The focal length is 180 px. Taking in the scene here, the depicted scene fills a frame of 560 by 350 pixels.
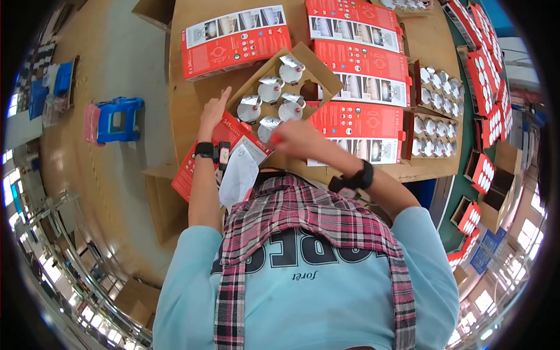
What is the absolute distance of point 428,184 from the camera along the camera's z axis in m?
1.008

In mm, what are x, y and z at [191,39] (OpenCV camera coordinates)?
(-248, -374, 379)

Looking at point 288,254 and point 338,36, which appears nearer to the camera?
point 288,254

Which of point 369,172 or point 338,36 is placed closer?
point 369,172

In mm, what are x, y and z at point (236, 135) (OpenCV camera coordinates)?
(-103, -83, 444)

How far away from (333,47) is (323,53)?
0.038m

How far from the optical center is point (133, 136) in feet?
3.791

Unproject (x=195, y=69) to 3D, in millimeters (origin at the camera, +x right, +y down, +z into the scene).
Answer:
(-227, -276, 410)

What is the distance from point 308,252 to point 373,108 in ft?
1.457

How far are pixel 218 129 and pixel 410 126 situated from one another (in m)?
0.613

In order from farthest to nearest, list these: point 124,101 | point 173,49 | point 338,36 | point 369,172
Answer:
point 124,101 → point 173,49 → point 338,36 → point 369,172

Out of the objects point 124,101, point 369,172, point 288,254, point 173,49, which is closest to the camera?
point 288,254

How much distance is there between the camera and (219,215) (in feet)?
1.187

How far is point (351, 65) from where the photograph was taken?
40.9 centimetres

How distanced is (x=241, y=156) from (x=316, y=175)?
245mm

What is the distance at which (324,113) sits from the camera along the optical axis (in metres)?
0.452

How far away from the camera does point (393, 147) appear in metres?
0.473

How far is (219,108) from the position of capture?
40.5 centimetres

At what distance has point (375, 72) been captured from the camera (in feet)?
1.340

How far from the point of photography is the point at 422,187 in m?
1.076

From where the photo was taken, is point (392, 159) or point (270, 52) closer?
point (270, 52)

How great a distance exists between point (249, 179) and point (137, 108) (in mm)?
1297

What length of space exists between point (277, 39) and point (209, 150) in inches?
13.32
